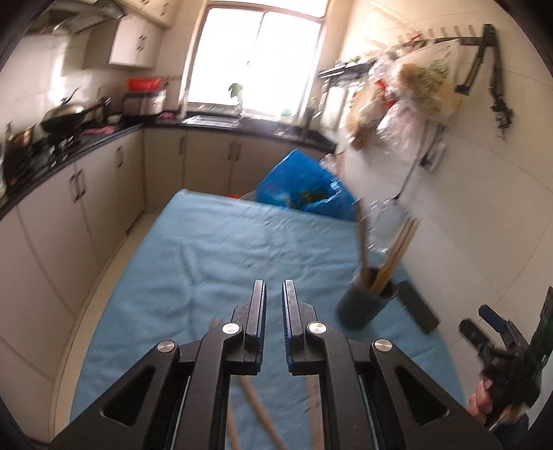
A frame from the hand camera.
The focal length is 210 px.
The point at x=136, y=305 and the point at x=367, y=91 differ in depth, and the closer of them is the point at x=136, y=305.
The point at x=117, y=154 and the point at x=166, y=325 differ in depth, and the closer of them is the point at x=166, y=325.
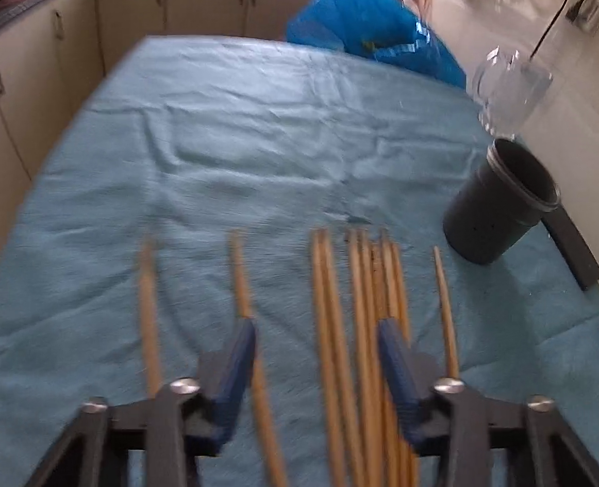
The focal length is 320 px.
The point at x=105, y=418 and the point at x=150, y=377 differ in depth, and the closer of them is the point at x=105, y=418.
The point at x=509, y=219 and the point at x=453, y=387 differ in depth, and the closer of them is the point at x=453, y=387.
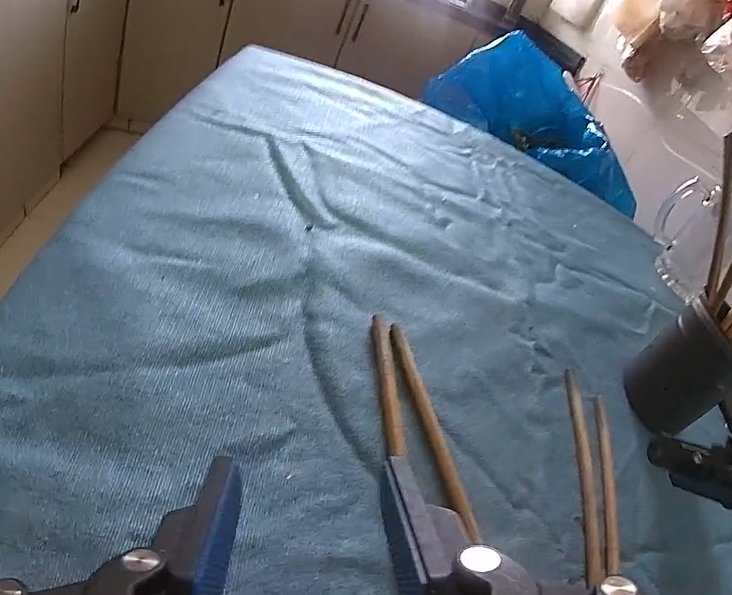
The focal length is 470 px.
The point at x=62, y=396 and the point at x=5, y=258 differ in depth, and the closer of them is the point at x=62, y=396.
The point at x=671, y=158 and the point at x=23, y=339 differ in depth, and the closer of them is the point at x=23, y=339.
